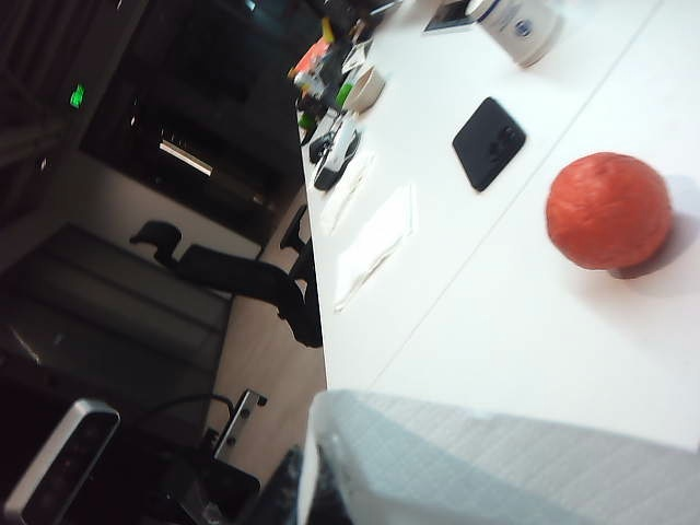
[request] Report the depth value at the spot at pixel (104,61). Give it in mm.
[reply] 4746 mm
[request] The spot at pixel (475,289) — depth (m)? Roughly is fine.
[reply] 0.48 m
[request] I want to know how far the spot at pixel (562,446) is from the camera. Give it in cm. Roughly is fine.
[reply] 30 cm
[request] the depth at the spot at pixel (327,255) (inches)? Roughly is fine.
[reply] 39 in
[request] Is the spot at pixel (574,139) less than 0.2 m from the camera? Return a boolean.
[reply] false
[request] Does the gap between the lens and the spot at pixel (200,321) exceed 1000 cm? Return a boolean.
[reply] false
